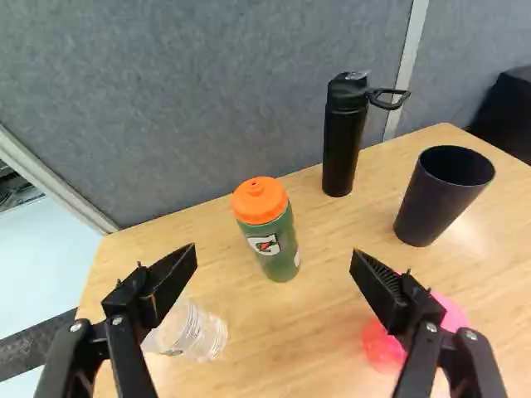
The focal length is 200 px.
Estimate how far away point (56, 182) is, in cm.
39.9
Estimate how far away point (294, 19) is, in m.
0.354
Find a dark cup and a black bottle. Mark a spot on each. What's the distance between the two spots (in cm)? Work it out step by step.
Dark cup: at (440, 199), depth ≈ 26.6 cm
Black bottle: at (342, 137), depth ≈ 36.0 cm
Difference in the image plane ≈ 15.5 cm
Depth difference = 36.0 - 26.6 = 9.4 cm
Straight-line distance = √(difference in the image plane² + depth difference²) = √(15.5² + 9.4²) = 18.1 cm
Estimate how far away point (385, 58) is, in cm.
44.8
